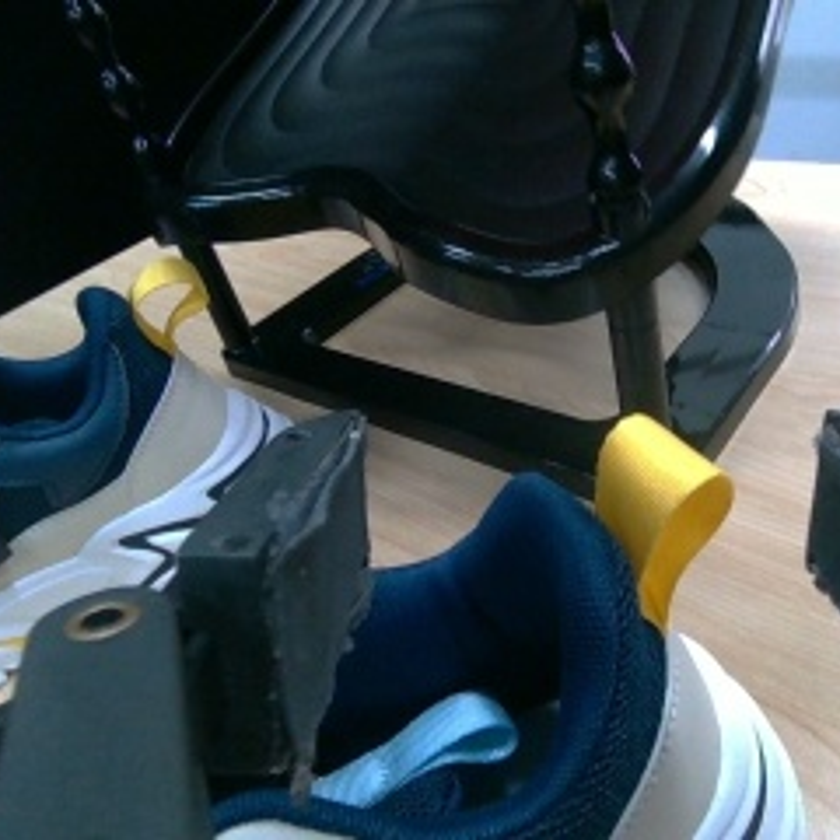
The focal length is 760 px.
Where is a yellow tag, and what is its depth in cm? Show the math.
Position in the image: (666, 491)
Edge pixels: (595, 491), (700, 546)
Size in pixels = √((700 - 595)² + (546 - 491)²) = 119 px
Actual size ≈ 2.1 cm
Distance = focal length × actual size / size in pixels = 760 × 2.1 / 119 = 13.4 cm
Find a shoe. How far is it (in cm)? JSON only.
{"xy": [36, 470], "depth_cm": 24.4}
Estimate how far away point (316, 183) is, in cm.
28.3
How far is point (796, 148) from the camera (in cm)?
165.0
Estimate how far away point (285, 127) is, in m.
0.334
